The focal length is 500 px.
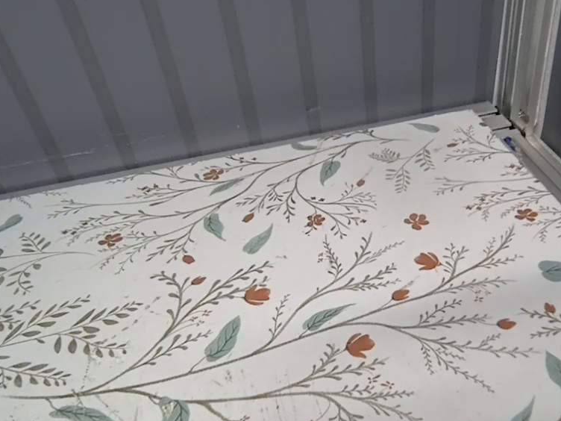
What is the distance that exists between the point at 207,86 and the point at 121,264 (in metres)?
0.179

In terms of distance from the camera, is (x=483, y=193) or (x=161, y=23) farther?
(x=161, y=23)

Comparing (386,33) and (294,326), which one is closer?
(294,326)

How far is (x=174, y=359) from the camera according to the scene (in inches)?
11.00

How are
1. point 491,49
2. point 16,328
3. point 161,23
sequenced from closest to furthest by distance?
point 16,328
point 161,23
point 491,49

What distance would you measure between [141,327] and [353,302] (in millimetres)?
123

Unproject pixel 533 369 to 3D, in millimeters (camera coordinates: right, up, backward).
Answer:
(126, -73, -226)

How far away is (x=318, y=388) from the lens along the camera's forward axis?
0.245 metres

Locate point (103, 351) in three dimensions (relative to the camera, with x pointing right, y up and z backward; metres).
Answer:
(-0.095, -0.075, -0.295)

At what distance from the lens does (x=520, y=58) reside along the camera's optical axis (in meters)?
0.456

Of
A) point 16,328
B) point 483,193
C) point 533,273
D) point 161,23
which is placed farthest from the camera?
point 161,23

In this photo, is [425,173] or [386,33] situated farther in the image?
[386,33]

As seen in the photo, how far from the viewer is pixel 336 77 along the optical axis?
1.550 ft

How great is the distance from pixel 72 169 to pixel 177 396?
0.294 meters

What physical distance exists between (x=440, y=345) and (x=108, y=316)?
195mm

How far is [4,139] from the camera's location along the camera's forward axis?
478 mm

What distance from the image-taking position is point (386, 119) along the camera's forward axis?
49.8 centimetres

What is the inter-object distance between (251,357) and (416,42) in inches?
12.63

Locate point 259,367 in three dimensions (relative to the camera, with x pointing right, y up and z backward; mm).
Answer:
(-10, -78, -264)

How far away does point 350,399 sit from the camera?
0.774 ft

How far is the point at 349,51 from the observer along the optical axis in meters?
0.462

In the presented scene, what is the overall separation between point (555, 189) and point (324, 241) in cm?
18.4

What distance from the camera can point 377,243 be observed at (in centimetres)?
32.5
